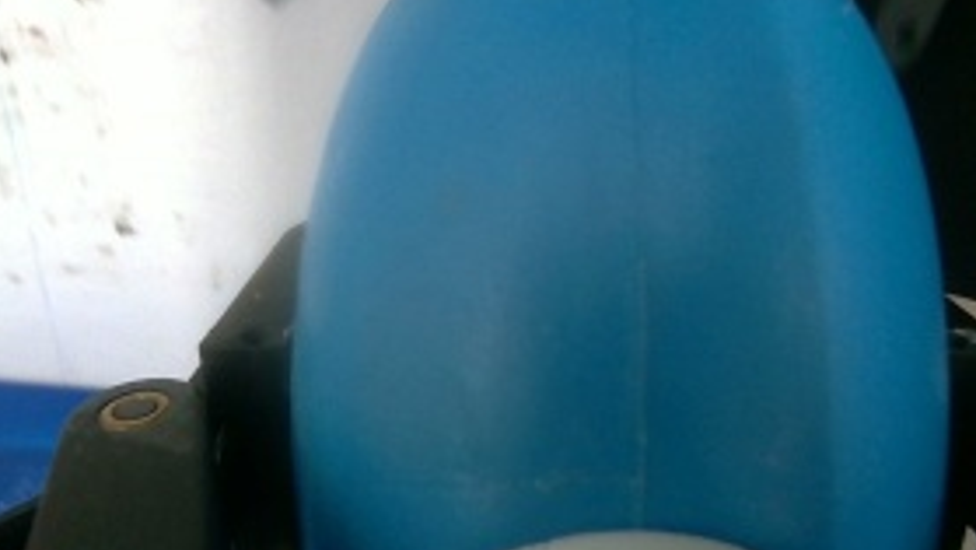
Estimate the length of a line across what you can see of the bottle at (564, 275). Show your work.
True size ≈ 6.0 cm
Opposite edges: (302, 275), (939, 275)
Size in the image = 939 - 302 = 637 px
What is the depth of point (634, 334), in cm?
6.4
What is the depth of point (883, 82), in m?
0.07
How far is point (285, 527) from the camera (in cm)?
8.4
